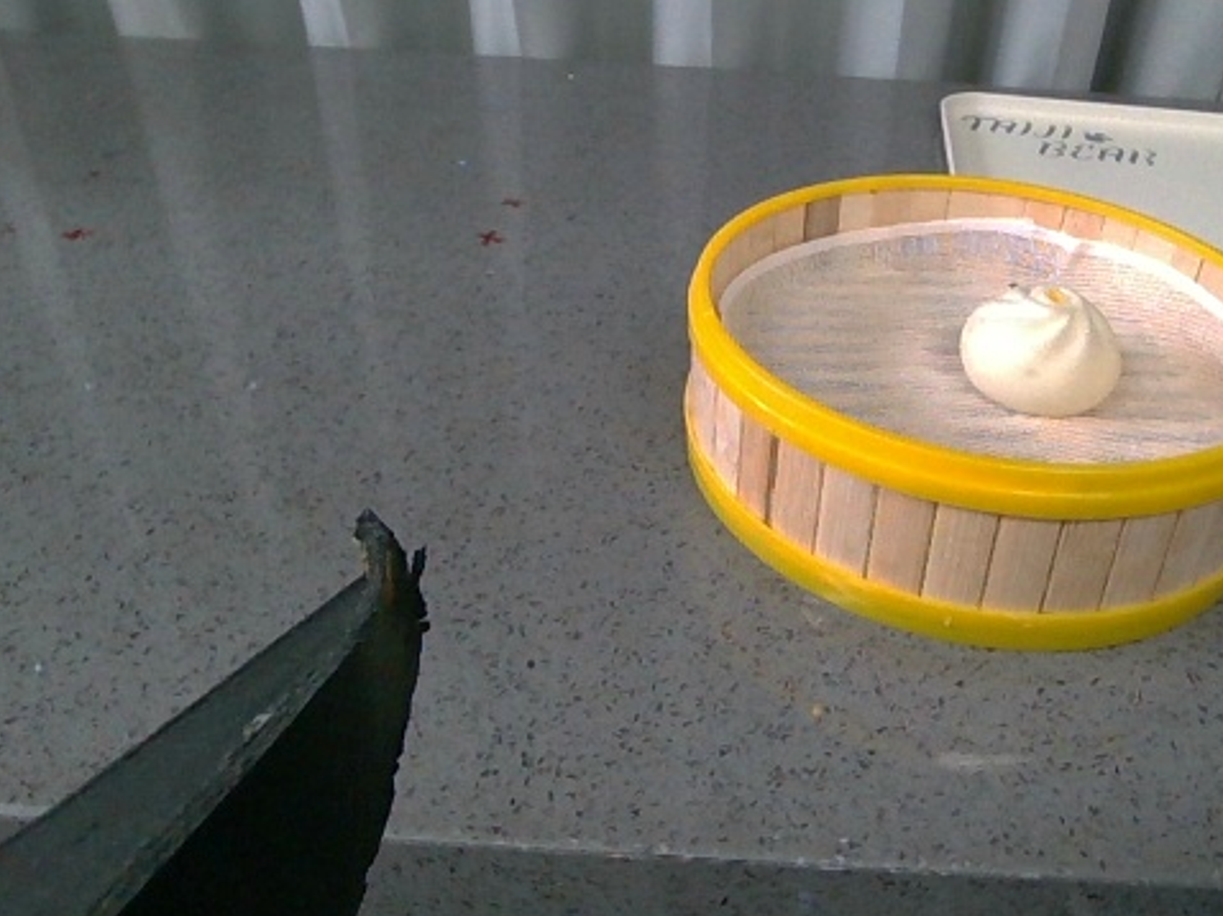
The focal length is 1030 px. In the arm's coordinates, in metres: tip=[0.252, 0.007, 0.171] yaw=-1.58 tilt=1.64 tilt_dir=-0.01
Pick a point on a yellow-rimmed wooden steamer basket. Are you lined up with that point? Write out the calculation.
Yellow-rimmed wooden steamer basket: at (994, 551)
Going straight down, the gripper lands: below the image
Gap right in the image ≈ 0.064 m
Gap up in the image ≈ 0.152 m
Image right, in the arm's axes = (cos(yaw), sin(yaw)) = (cos(-1.58), sin(-1.58)) = (-0.009, -1.000)
Image up, in the arm's axes = (-sin(yaw), cos(yaw)) = (1.000, -0.009)
Move = gap right × image right + gap up × image up = 0.064 × (-0.009, -1.000) + 0.152 × (1.000, -0.009) = (0.151, -0.065) m
New position = tip + move = (0.252, 0.007) + (0.151, -0.065) = (0.403, -0.058) m
Distance to move = √(0.151² + (-0.065)²) = 0.164 m
Lined up (within 0.02 m)? 0.164 ≥ 0.02, so no
